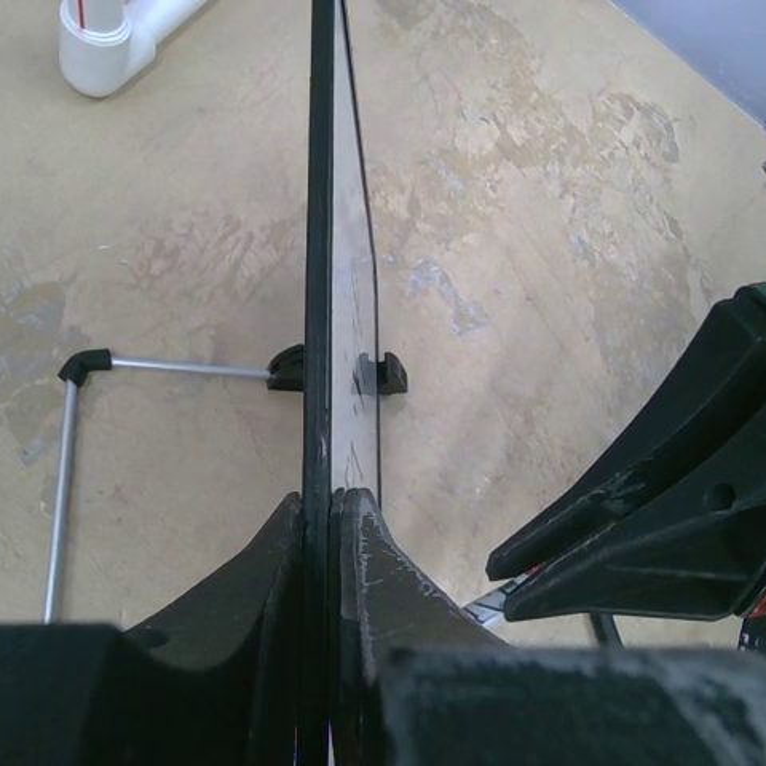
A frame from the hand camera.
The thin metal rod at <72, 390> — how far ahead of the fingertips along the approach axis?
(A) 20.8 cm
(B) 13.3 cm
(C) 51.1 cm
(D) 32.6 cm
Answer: (B)
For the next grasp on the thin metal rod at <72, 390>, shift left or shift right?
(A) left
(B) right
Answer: (A)
